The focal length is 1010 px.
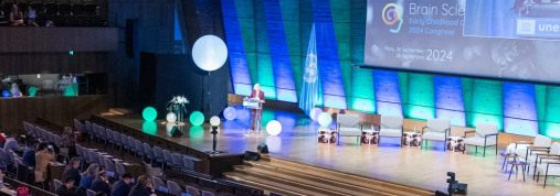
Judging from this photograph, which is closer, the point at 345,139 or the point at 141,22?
the point at 345,139

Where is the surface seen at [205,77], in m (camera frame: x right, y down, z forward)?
(-1.92, -0.53, 26.15)

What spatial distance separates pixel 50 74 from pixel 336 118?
29.5 feet

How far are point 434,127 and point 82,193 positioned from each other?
32.2ft

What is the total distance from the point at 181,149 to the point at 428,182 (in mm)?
5343

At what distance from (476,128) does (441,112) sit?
203 cm

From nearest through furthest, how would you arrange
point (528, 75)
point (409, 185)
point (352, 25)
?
point (409, 185)
point (528, 75)
point (352, 25)

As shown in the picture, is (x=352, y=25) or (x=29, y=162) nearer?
(x=29, y=162)

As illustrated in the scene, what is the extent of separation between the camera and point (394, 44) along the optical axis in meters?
23.8

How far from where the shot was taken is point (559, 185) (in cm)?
1822

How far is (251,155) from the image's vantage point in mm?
20215

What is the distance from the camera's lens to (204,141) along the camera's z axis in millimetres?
22162

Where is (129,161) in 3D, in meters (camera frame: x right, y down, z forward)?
(-2.92, 1.24, 19.53)

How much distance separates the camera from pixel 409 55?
23.5m

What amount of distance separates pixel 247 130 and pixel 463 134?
5034 mm

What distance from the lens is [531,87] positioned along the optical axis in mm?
22225

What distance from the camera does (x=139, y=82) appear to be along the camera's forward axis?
93.1 feet

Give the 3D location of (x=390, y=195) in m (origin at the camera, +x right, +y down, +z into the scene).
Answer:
(1.89, 1.68, 17.41)

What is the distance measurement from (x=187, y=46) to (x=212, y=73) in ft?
15.4

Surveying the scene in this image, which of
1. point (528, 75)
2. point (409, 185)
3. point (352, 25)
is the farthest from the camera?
point (352, 25)

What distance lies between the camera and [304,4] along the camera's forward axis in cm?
2704

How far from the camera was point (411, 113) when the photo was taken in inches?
990
